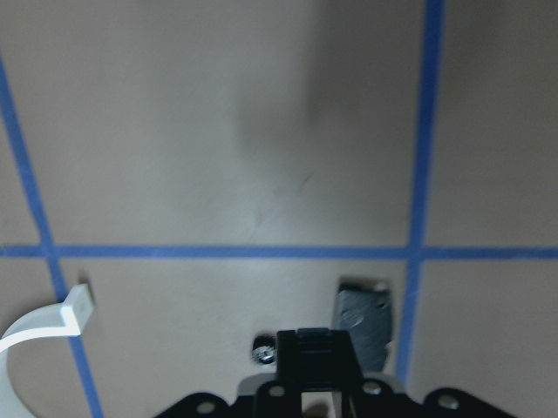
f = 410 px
The surface at x=484, y=48 appears at a camera distance of 22.3cm.
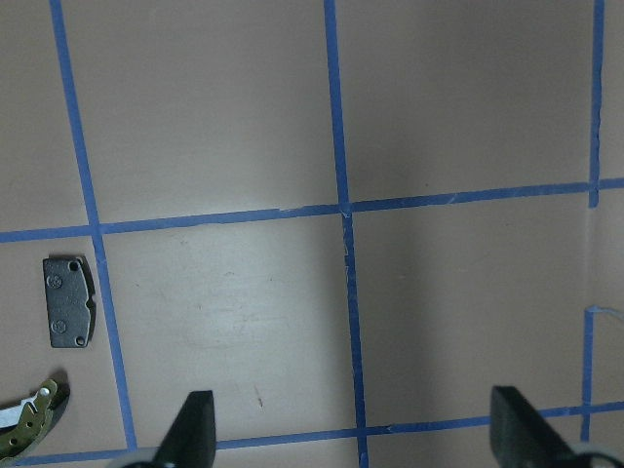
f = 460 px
The surface at x=291, y=249 appears at a camera distance of 44.8cm.
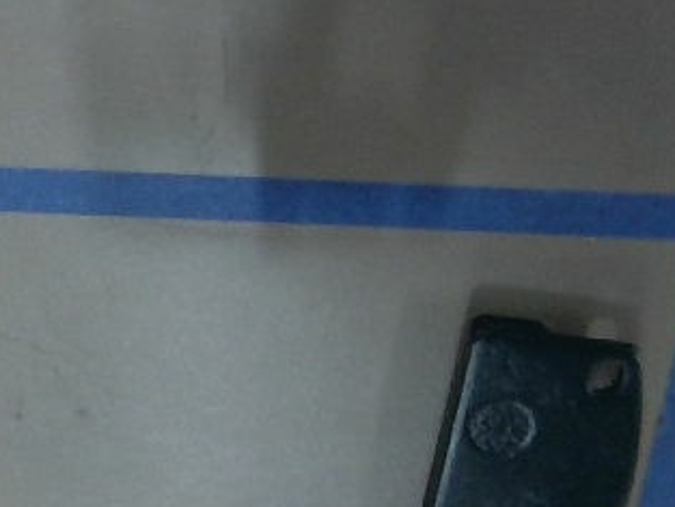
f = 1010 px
The surface at x=572, y=108 appears at a camera distance of 20.2cm.
